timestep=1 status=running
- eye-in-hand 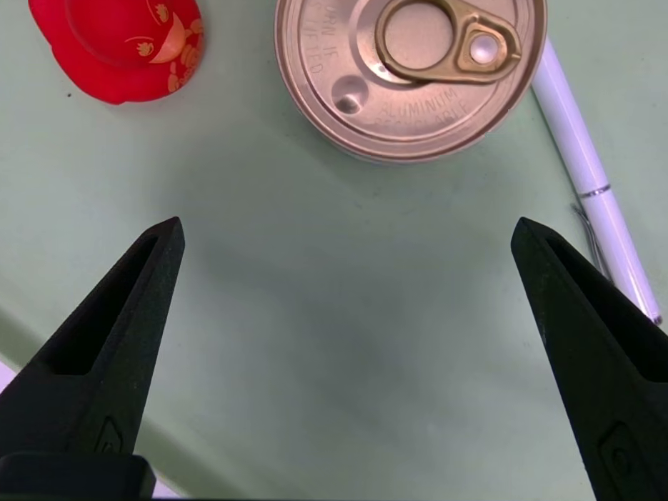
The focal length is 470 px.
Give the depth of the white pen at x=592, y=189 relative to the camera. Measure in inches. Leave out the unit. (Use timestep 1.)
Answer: 5.9
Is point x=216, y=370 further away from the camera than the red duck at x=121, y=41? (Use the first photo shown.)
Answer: yes
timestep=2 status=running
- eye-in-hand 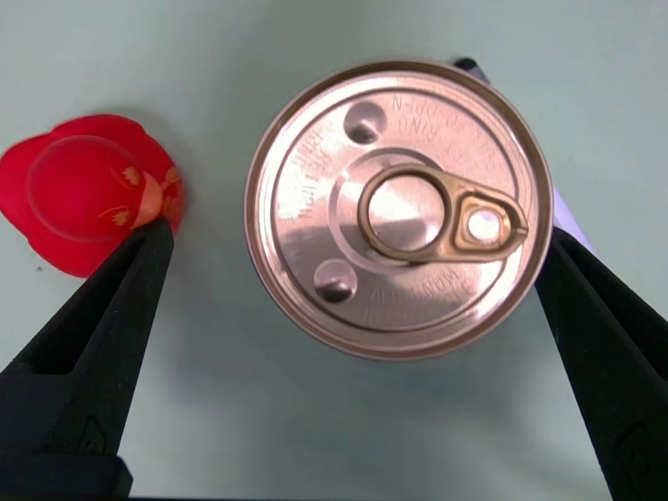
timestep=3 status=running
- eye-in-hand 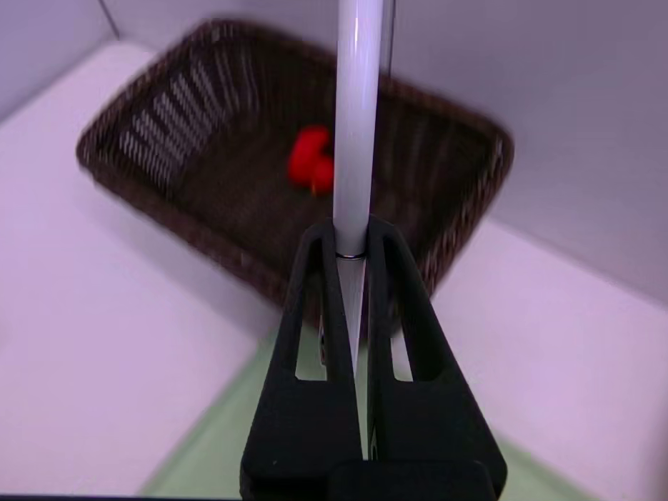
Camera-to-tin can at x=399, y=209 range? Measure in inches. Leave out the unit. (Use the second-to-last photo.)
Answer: 4.1
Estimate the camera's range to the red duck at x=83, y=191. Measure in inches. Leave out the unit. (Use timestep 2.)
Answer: 4.1
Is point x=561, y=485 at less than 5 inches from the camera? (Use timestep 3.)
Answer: no
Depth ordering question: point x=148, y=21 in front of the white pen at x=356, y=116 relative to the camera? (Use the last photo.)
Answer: no
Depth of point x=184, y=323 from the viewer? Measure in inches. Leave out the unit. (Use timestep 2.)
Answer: 5.5
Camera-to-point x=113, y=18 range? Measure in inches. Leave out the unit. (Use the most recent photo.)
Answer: 22.5
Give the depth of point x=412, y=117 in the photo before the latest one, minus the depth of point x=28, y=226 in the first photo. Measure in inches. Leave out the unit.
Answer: -2.1
